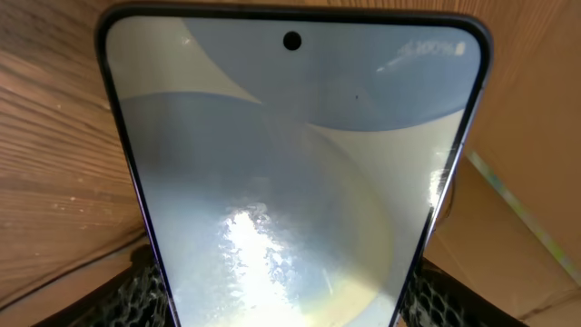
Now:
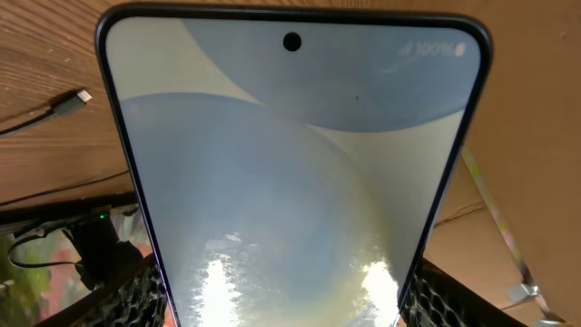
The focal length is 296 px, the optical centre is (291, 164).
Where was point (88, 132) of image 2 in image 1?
hidden
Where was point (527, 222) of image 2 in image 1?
out of view
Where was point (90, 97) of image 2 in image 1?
hidden
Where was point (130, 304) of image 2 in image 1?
on the gripper
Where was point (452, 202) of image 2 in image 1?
[537, 289]
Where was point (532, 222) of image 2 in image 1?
out of view
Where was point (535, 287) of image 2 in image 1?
out of view
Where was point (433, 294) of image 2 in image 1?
on the gripper
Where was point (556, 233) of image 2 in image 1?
out of view
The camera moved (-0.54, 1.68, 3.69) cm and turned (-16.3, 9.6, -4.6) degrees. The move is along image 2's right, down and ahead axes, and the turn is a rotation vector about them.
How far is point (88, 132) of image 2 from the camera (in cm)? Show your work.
In image 1: hidden, so can't triangulate
Depth ≈ 29.1 cm
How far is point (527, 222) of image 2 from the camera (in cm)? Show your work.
In image 1: out of view, so can't triangulate
Depth ≈ 74.5 cm
